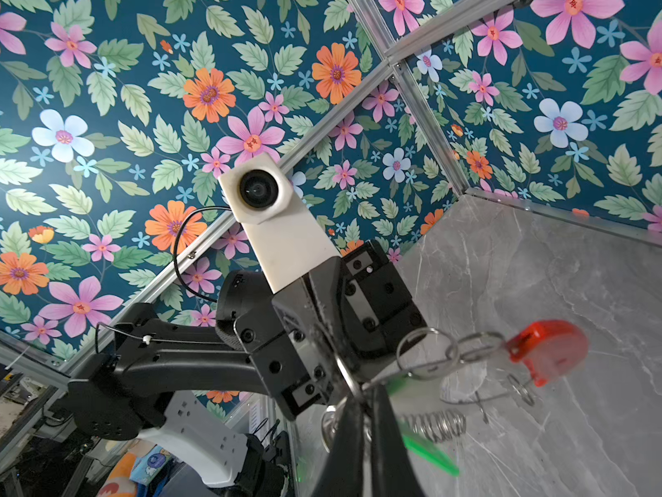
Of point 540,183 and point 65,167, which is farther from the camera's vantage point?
point 65,167

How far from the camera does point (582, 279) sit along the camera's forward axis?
15.97 inches

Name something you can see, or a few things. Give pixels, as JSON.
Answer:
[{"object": "green key", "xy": [426, 452]}]

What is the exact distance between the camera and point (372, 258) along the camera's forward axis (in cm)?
18.9

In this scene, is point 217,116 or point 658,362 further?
point 217,116

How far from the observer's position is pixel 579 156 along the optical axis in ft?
1.369

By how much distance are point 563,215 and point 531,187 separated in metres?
0.089

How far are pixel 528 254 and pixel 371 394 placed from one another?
0.560 metres

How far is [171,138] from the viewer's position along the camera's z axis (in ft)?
2.078

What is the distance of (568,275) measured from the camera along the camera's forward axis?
1.393ft

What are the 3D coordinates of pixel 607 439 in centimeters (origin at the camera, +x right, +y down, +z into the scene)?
(32.2, 20.9, 29.0)

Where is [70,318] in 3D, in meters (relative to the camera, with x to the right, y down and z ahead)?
(-0.571, 0.143, 0.705)

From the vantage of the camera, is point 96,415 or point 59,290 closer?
point 96,415

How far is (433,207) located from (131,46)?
0.784 meters

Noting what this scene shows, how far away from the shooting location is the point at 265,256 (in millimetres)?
175

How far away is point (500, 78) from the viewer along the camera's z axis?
0.446 metres

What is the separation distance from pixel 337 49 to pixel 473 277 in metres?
0.576

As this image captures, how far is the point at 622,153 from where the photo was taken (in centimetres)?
35.4
